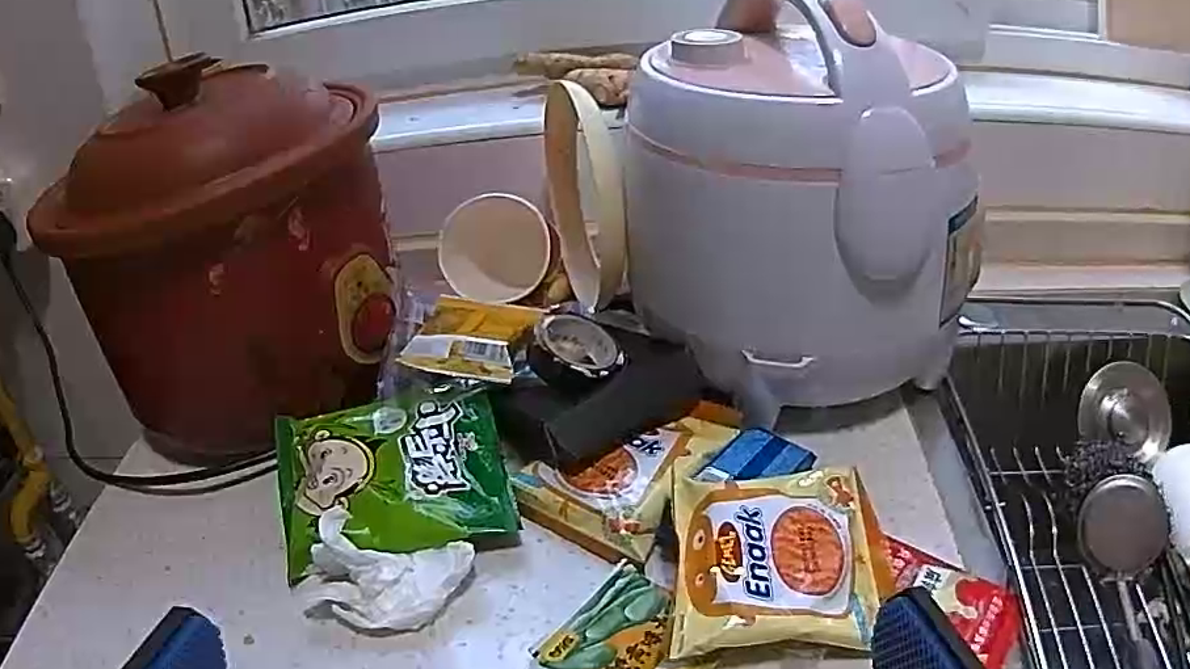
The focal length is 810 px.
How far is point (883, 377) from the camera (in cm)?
42.0
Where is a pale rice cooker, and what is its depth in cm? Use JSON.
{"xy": [798, 190], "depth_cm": 35.9}
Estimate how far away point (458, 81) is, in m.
0.655
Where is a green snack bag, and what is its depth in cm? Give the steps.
Position in the image: (398, 479)
Opposite edges: (278, 500), (504, 459)
Apparent size = √((504 − 278)² + (500 − 459)²) = 230 px
Actual size ≈ 12.8 cm
Distance = focal length × actual size ÷ apparent size = 810 × 12.8 ÷ 230 = 45.1 cm
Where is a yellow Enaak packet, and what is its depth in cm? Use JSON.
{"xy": [772, 564], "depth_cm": 33.4}
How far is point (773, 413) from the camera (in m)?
0.443
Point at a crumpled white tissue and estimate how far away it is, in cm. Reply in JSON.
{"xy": [391, 577], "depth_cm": 37.5}
